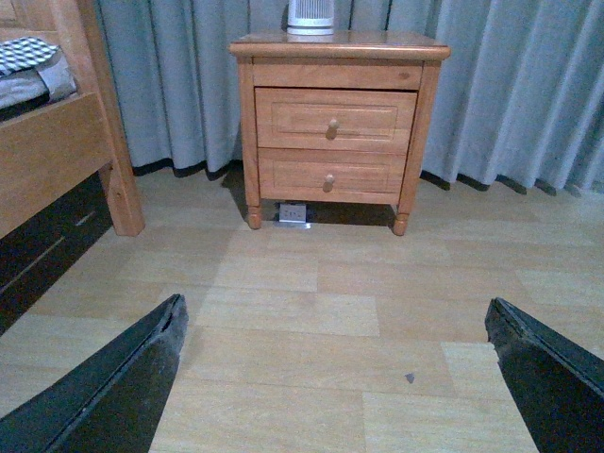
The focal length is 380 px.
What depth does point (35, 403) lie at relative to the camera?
0.064m

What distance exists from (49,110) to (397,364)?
31.61 inches

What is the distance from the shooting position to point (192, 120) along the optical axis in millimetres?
1214

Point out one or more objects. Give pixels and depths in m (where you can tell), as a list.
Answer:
- nightstand [339,45]
- small grey socket box [293,213]: 1.115 m

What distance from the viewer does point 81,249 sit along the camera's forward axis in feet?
3.336

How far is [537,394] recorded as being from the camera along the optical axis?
0.082m

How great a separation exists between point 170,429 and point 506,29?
122.7cm

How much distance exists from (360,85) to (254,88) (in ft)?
0.783

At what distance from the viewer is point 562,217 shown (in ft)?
3.815

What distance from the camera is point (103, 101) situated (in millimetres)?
835

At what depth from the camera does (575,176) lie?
1265mm

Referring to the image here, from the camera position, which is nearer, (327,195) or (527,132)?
(327,195)

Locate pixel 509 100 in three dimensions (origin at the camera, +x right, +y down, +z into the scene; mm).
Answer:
(604, -382, 1087)

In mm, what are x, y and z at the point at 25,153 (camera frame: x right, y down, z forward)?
(-478, -136, 644)

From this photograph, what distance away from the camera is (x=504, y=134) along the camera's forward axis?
1145 millimetres

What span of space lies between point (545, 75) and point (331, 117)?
693 millimetres

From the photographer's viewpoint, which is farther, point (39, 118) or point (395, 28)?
point (395, 28)

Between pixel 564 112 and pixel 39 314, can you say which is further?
pixel 564 112
